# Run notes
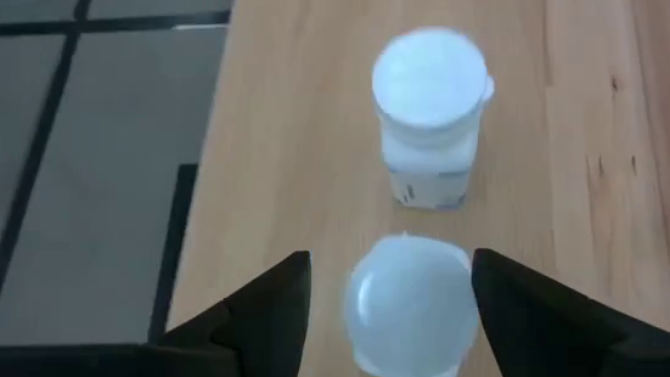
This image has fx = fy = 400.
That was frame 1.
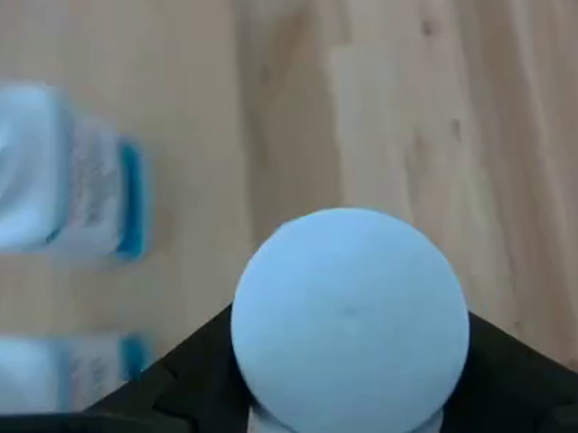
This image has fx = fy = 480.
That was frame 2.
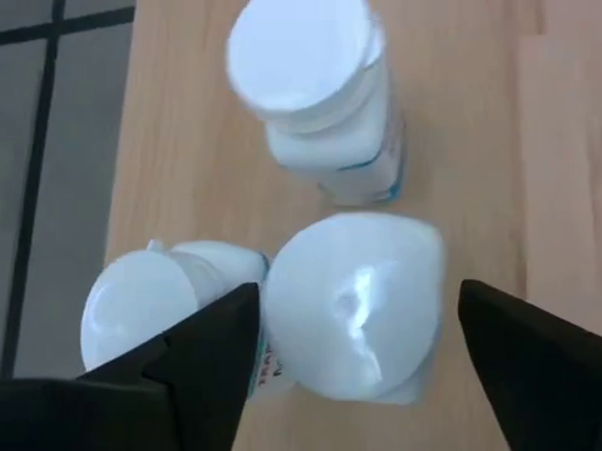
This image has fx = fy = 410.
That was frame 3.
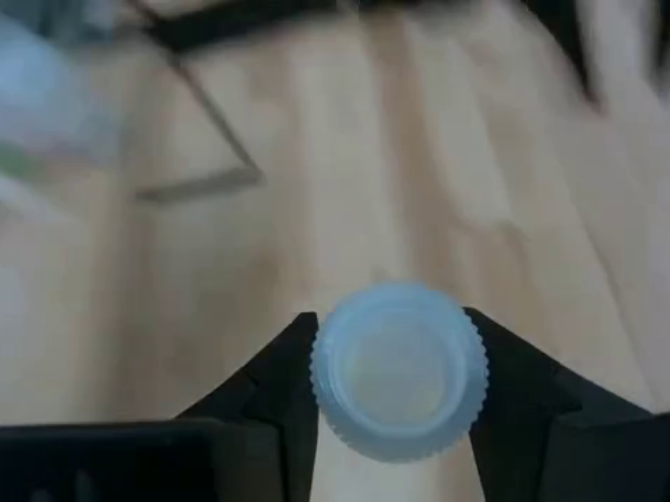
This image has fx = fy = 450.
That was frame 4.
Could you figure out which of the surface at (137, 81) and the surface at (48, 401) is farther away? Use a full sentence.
Looking at the surface at (137, 81) and the surface at (48, 401), the one further back is the surface at (137, 81).
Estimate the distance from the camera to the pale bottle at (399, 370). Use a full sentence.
Relative to the camera, the pale bottle at (399, 370) sits at a depth of 7.9 cm.
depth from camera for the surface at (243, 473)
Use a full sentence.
The surface at (243, 473) is at a depth of 4.7 cm.
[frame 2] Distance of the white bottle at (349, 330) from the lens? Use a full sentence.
Measured from the camera, the white bottle at (349, 330) is 7.8 cm away.
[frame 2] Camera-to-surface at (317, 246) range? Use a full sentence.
The z-distance from the camera to the surface at (317, 246) is 8.3 cm.
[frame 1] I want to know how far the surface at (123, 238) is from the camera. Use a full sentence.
The scene depth at the surface at (123, 238) is 125.0 cm.
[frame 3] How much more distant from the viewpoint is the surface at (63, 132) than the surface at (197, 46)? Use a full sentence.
Depth-wise, the surface at (63, 132) exceeds the surface at (197, 46) by 123.7 cm.
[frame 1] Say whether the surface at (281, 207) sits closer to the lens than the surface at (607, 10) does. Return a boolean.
true
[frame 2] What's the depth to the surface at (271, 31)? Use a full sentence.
As far as I can tell, the surface at (271, 31) is 38.5 cm from the camera.
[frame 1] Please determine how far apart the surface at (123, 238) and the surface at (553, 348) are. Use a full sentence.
The surface at (553, 348) lies at a distance from the surface at (123, 238) of about 137.8 cm.
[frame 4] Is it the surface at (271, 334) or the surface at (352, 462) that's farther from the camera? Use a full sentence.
Looking at the surface at (271, 334) and the surface at (352, 462), the one further back is the surface at (271, 334).
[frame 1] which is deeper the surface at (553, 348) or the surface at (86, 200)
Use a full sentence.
Comparing the surface at (553, 348) with the surface at (86, 200), the object at greater depth is the surface at (86, 200).
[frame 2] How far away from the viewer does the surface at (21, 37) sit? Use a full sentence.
From where the picture was taken, the surface at (21, 37) is about 44.2 cm away.
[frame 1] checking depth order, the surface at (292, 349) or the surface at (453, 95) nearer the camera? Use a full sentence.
Weighing the surface at (292, 349) against the surface at (453, 95) for camera distance, the nearer is the surface at (292, 349).
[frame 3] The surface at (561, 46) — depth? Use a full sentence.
The z-distance from the camera to the surface at (561, 46) is 30.6 cm.
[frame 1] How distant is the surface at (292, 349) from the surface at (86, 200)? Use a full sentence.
distance from the surface at (86, 200) to the surface at (292, 349) is roughly 148.2 cm
